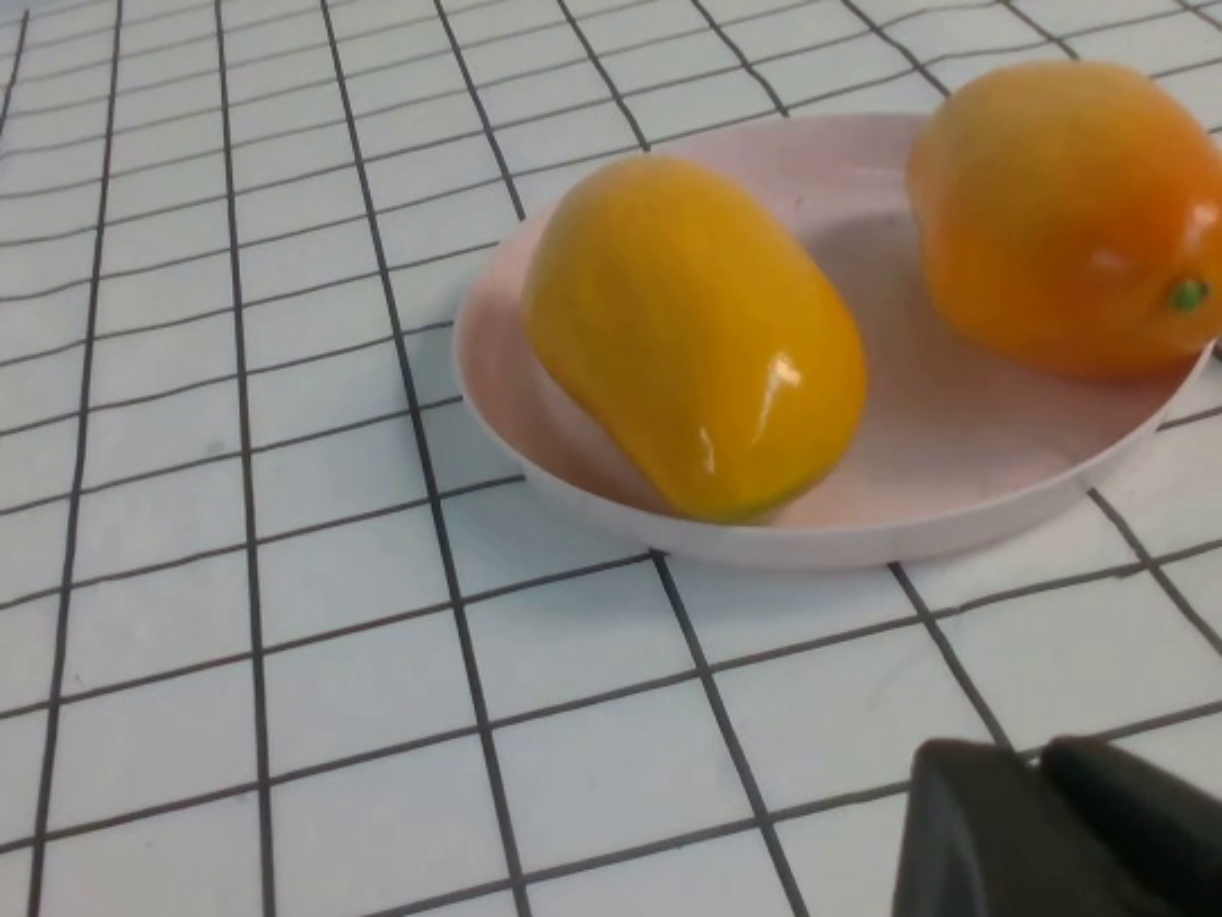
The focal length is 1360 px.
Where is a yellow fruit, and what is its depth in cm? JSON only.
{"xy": [683, 315], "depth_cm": 29.0}
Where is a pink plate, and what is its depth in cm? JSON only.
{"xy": [974, 446], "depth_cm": 31.7}
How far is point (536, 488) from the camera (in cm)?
33.9
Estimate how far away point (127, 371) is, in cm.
41.6
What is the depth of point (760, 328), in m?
0.284
